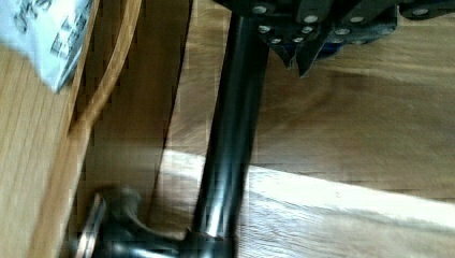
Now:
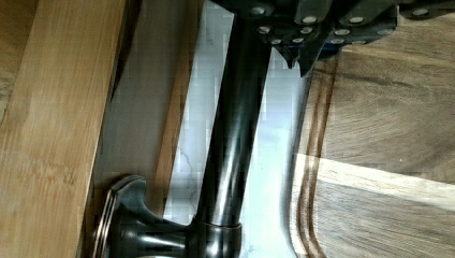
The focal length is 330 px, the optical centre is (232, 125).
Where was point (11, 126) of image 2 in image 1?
out of view
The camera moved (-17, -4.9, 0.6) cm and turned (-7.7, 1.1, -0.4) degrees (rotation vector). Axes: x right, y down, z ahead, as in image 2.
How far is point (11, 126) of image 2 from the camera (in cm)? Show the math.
Same point in image 1: out of view, so can't triangulate
Estimated depth ≈ 11.9 cm
